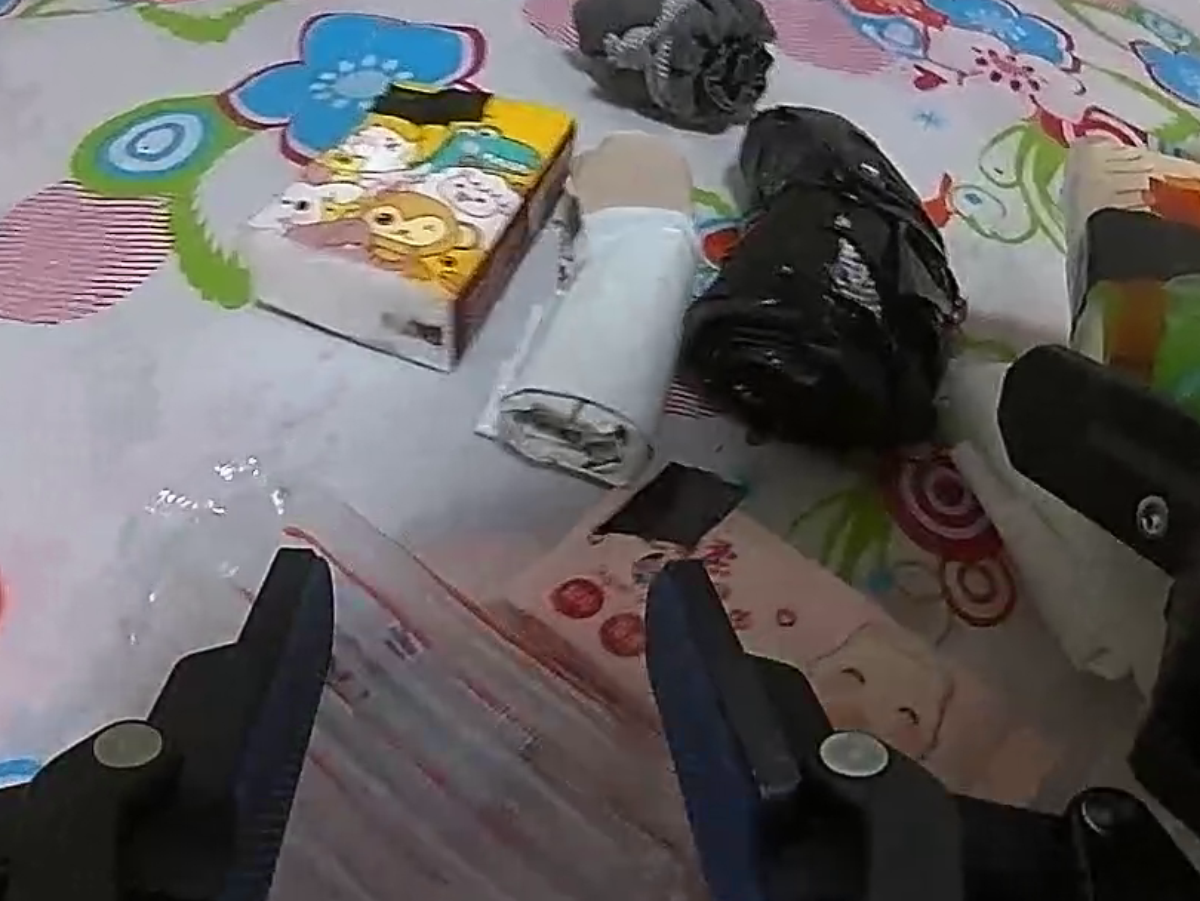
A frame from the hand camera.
**The white cloth located at <582, 391> is how far from the yellow cartoon box located at <409, 224>, in cm? Digits only.**
5.3

**Would the yellow cartoon box located at <409, 224> go between two walls 7.2 cm apart?**
Yes.

**Could you tell me whether the white cloth located at <582, 391> would fit into a gap 4 cm wide?**
Yes.

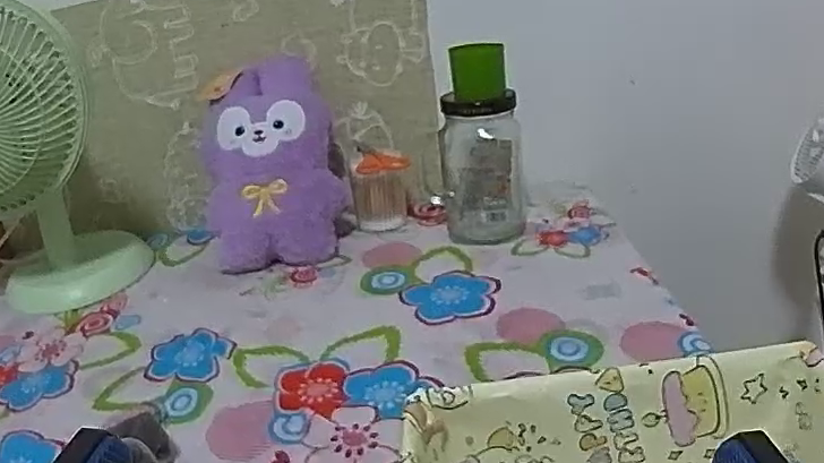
**The box located at <598, 461> is how far from the purple plush toy located at <277, 200>, in cm? Digits only.**
43.6

**Would the purple plush toy go between two walls 7.9 cm apart?**
No.

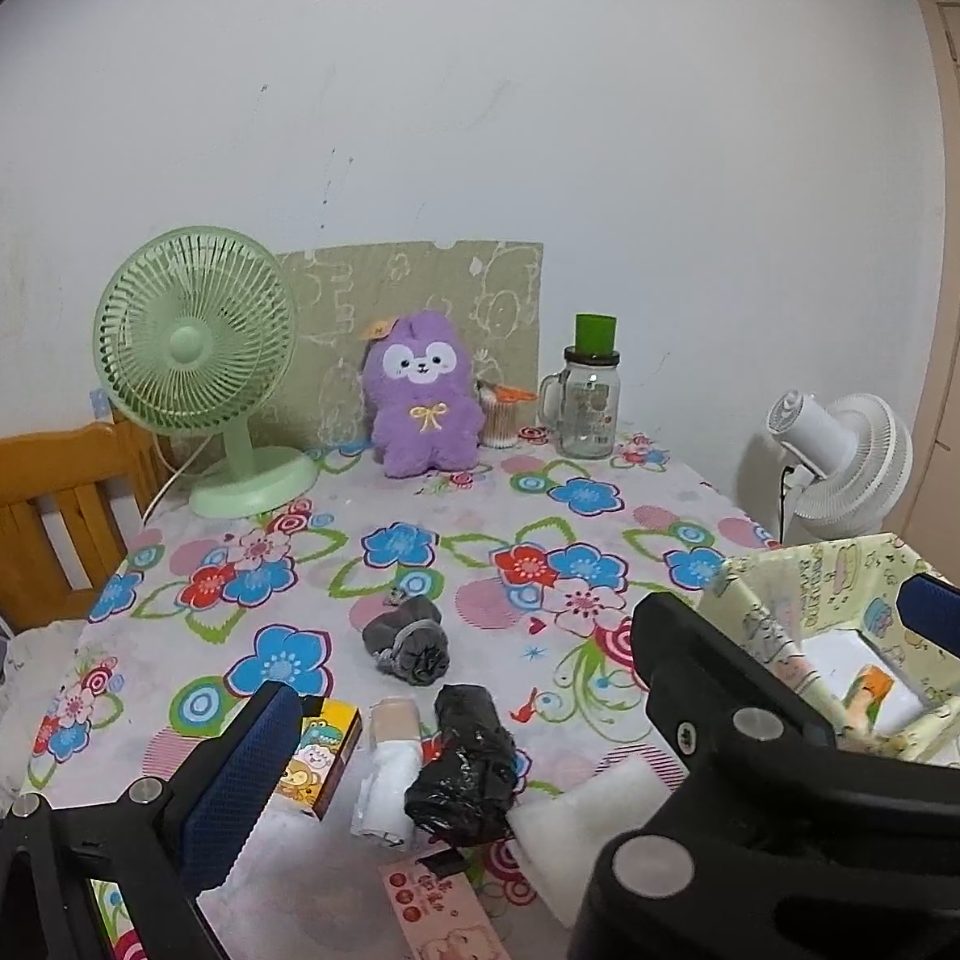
**The box located at <312, 776> is how far from the purple plush located at <416, 375>, in cm? Digits only.**
47.1

**Would the purple plush go between two walls 8 cm apart?**
No.

